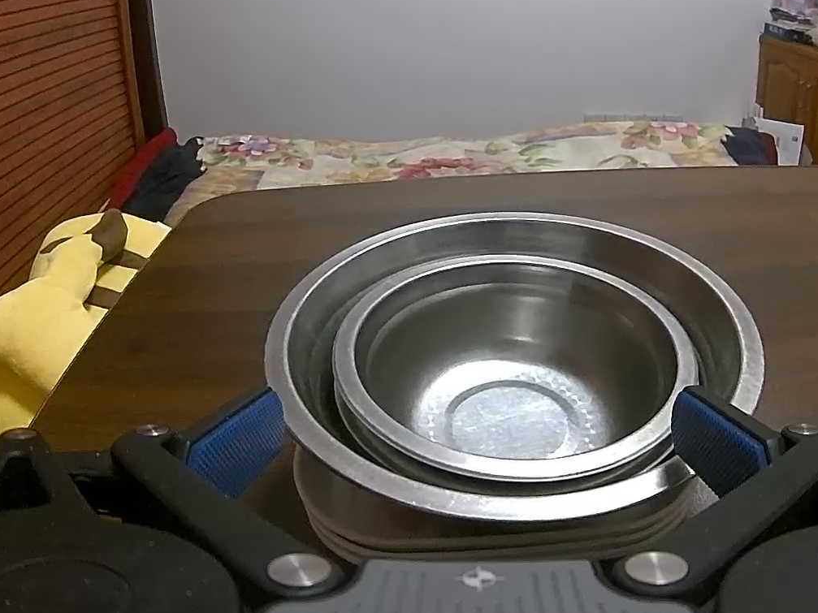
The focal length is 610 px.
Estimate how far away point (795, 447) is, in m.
0.092
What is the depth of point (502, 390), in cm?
24.1
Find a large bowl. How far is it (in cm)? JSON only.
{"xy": [696, 295], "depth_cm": 22.7}
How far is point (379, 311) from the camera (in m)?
0.234
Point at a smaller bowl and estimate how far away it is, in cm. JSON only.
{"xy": [484, 364], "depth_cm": 25.1}
